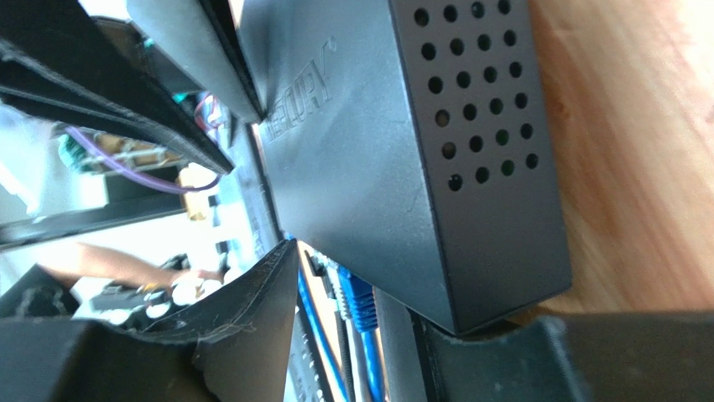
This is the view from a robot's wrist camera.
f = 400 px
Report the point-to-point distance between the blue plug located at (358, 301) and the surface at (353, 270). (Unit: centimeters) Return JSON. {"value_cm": 3.6}
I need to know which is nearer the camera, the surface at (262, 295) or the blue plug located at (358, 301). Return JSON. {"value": "surface at (262, 295)"}
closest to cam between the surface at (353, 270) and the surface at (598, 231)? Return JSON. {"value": "surface at (598, 231)"}
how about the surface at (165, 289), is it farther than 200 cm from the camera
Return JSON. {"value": false}
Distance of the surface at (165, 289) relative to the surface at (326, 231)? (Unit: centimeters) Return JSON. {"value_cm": 90.6}
